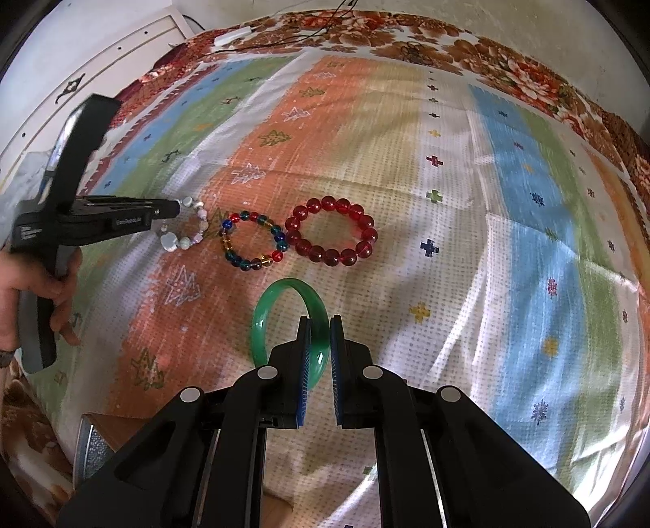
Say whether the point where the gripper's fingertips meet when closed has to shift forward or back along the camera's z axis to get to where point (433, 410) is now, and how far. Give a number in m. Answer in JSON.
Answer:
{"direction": "back", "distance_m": 0.066}

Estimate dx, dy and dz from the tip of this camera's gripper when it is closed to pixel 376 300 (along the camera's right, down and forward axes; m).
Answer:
(0.037, -0.011, 0.049)

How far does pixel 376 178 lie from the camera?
0.230m

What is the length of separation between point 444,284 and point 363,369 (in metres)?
0.127

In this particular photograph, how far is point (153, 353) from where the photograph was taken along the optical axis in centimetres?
16.5

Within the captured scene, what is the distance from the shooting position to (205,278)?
0.196 metres

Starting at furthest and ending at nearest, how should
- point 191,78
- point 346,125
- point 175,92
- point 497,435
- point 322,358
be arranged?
point 191,78
point 175,92
point 346,125
point 322,358
point 497,435

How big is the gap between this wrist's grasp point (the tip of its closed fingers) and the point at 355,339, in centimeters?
4.5

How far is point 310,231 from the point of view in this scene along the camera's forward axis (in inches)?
8.22

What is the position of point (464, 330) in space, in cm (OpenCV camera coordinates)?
(10.5, 4.8, 16.1)

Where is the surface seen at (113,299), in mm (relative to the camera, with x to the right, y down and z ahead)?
(-215, 34, 185)

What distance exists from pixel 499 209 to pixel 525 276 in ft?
0.245

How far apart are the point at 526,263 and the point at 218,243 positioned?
286mm

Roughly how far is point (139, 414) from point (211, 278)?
0.143m

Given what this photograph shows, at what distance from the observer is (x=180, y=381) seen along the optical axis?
0.156m

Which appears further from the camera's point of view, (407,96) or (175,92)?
(175,92)

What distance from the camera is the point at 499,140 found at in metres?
0.262

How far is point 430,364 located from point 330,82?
1.411 feet

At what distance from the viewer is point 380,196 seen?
0.219m

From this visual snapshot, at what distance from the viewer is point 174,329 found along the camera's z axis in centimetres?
17.5

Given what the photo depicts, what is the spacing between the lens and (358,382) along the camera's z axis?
7.4cm

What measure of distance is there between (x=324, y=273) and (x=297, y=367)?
0.375ft

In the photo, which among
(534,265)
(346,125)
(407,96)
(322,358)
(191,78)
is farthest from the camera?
(191,78)

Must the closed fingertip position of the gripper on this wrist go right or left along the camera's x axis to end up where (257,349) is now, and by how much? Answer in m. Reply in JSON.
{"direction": "left", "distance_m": 0.046}

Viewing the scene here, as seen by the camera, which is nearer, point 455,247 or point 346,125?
point 455,247

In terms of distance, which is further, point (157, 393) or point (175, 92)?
point (175, 92)

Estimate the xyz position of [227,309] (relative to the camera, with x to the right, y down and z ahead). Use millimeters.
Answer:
(-75, 34, 183)
